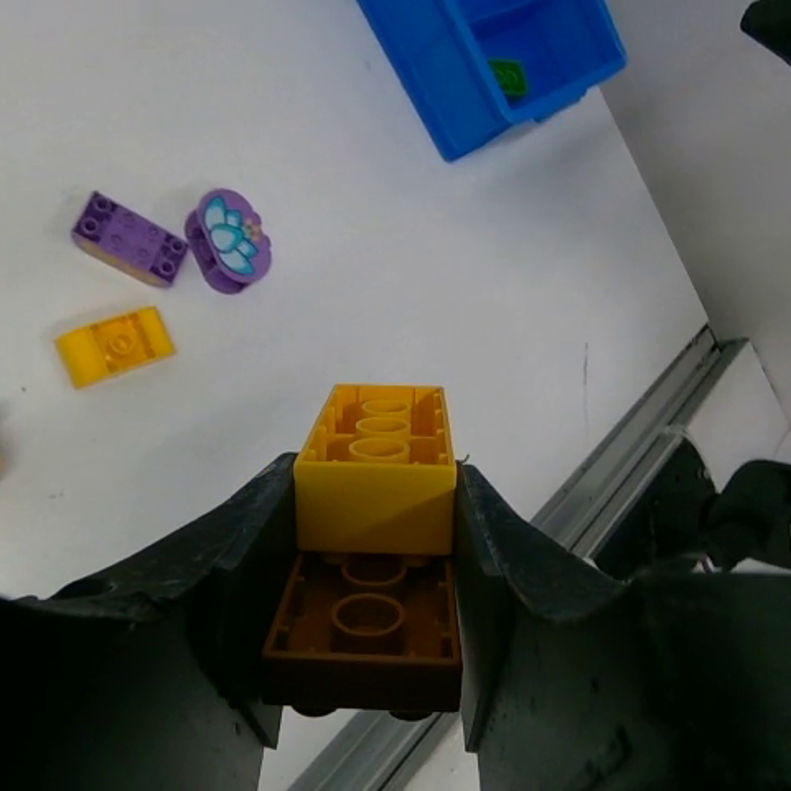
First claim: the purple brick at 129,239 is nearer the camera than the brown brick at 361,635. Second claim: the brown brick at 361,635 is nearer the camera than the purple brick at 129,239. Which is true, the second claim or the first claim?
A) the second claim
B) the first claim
A) the second claim
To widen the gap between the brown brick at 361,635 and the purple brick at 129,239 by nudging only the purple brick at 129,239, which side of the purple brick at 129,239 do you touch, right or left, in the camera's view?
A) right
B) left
A) right
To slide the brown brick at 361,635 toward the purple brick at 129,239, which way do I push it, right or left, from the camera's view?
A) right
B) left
B) left
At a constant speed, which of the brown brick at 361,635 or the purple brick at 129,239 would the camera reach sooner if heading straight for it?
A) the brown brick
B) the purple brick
A) the brown brick
